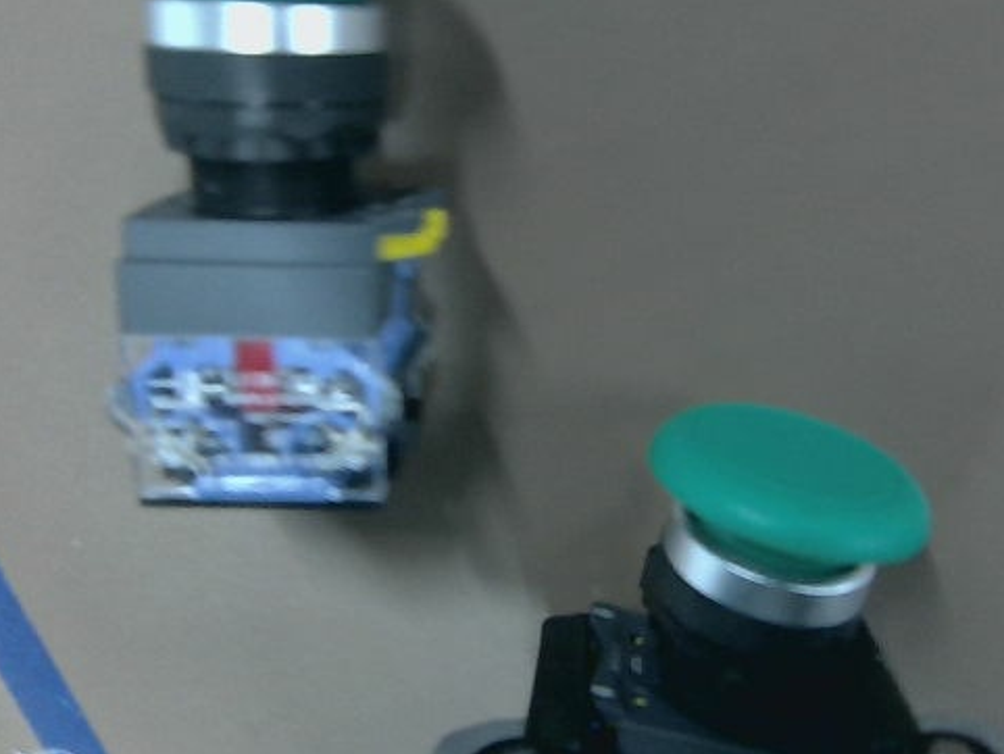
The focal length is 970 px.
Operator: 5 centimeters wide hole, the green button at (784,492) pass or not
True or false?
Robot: True.
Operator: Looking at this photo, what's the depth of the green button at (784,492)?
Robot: About 12.2 centimeters.
